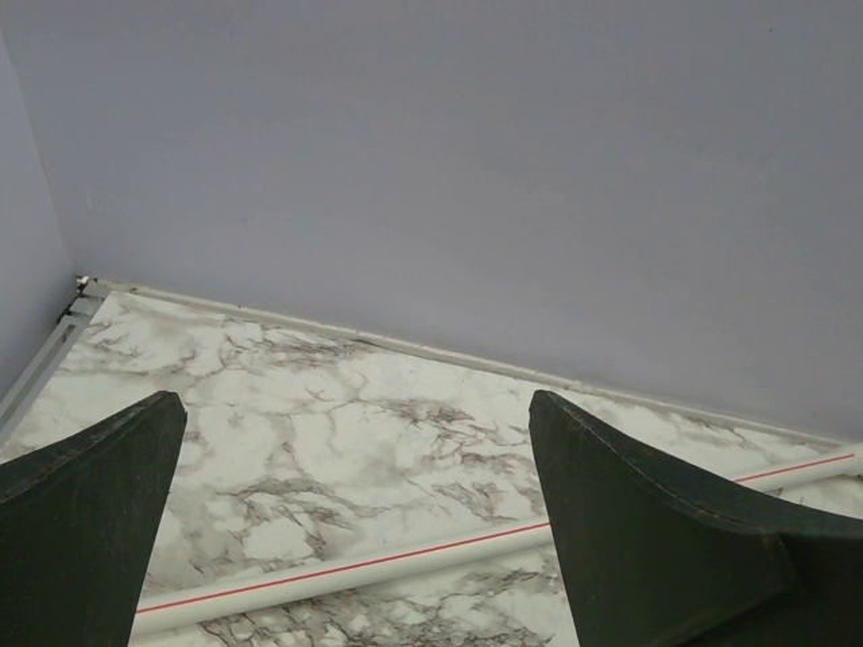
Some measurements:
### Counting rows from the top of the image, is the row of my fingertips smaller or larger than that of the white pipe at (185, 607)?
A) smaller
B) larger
A

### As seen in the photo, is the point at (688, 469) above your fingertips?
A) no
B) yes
A

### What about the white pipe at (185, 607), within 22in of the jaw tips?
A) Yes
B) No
A

